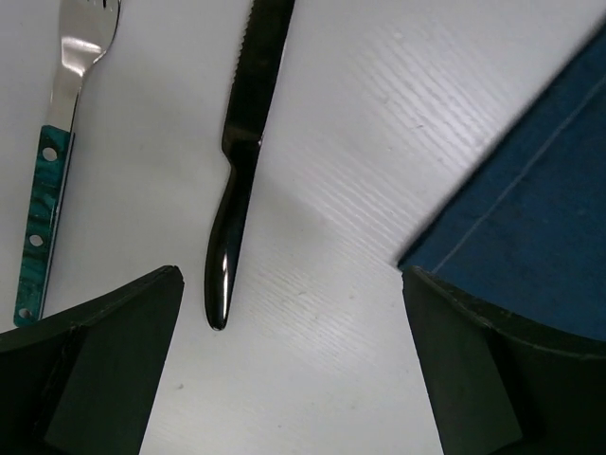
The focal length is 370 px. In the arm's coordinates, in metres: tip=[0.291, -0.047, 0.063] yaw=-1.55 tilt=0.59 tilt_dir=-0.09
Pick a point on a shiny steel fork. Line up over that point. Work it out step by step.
Shiny steel fork: pixel (87, 21)
Where the gripper would land: (287, 232)
Offset right in the picture ≈ -0.086 m
Offset up in the picture ≈ 0.101 m
Picture right, in the arm's axes = (cos(yaw), sin(yaw)) = (cos(-1.55), sin(-1.55)) = (0.021, -1.000)
Picture up, in the arm's axes = (-sin(yaw), cos(yaw)) = (1.000, 0.021)
Move = offset right × picture right + offset up × picture up = -0.086 × (0.021, -1.000) + 0.101 × (1.000, 0.021) = (0.099, 0.088) m
Goal = tip + move = (0.291, -0.047) + (0.099, 0.088) = (0.390, 0.041) m
Length of the move = √(0.099² + 0.088²) = 0.132 m
Already lined up (within 0.02 m)? 0.132 ≥ 0.02, so no
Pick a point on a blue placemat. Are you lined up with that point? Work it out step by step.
Blue placemat: pixel (518, 239)
Where the gripper would land: (287, 232)
Offset right in the picture ≈ 0.130 m
Offset up in the picture ≈ -0.008 m
Picture right, in the arm's axes = (cos(yaw), sin(yaw)) = (cos(-1.55), sin(-1.55)) = (0.021, -1.000)
Picture up, in the arm's axes = (-sin(yaw), cos(yaw)) = (1.000, 0.021)
Move = offset right × picture right + offset up × picture up = 0.130 × (0.021, -1.000) + (-0.008) × (1.000, 0.021) = (-0.005, -0.130) m
Goal = tip + move = (0.291, -0.047) + (-0.005, -0.130) = (0.286, -0.177) m
Length of the move = √((-0.005)² + (-0.130)²) = 0.130 m
Lined up (within 0.02 m)? 0.130 ≥ 0.02, so no
